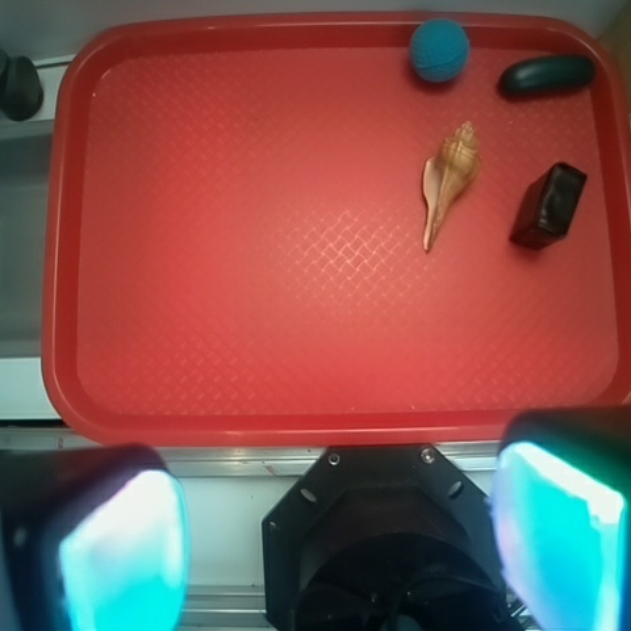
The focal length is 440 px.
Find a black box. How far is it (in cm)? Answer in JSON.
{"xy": [548, 205], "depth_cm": 25.8}
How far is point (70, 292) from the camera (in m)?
0.286
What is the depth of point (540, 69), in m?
0.293
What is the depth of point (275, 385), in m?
0.288
